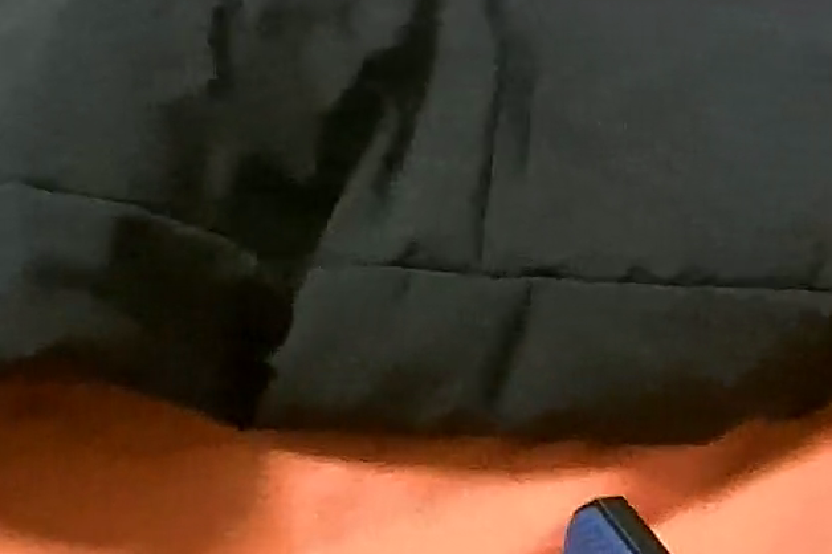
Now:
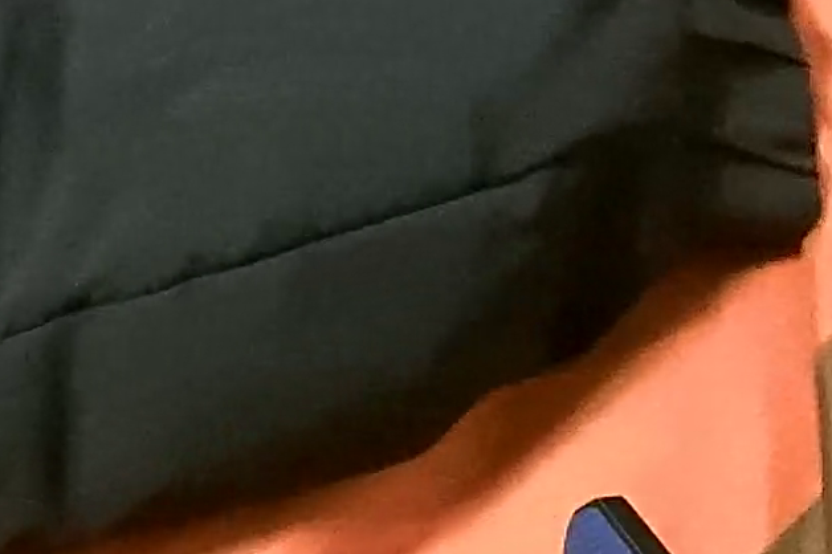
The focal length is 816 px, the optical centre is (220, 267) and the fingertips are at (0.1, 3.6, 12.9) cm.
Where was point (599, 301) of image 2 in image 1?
[828, 387]
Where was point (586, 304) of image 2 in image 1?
[821, 385]
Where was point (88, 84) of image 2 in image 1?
[551, 118]
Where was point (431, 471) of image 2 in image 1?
[697, 459]
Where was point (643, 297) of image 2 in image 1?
out of view
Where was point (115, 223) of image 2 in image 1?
[579, 227]
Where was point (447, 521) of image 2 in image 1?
[696, 497]
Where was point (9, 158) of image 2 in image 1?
[499, 150]
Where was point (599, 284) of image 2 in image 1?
out of view
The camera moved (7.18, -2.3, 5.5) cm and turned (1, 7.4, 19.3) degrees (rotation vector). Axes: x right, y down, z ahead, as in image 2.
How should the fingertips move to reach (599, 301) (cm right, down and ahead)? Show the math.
Same point in image 1: (828, 387)
Lens distortion: too large to triangulate
Estimated depth ≈ 13.9 cm
Right of the camera ≈ 7.0 cm
Down from the camera ≈ 0.6 cm
Offset = (right, down, depth) - fingertips = (7.0, 0.6, 13.9) - (0.1, 3.6, 12.9) = (6.9, -3.0, 1.0) cm
Is that point where the fingertips would close? no
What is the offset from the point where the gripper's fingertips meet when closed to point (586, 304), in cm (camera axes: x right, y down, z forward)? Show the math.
Same point in image 1: (821, 385)
Lens distortion: too large to triangulate
Estimated depth ≈ 13.8 cm
Right of the camera ≈ 6.7 cm
Down from the camera ≈ 0.7 cm
Offset = (right, down, depth) - fingertips = (6.7, 0.7, 13.8) - (0.1, 3.6, 12.9) = (6.6, -2.9, 0.9) cm
Is that point where the fingertips would close? no
